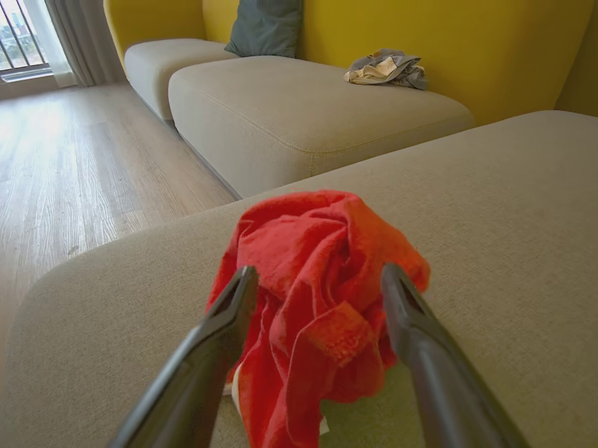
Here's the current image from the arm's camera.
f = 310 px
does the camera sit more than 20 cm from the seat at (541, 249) yep
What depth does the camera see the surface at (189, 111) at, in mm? 1081
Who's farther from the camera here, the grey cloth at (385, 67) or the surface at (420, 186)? grey cloth at (385, 67)
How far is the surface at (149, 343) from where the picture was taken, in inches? 9.3
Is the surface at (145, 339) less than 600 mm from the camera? yep
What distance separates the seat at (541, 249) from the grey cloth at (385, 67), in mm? 622
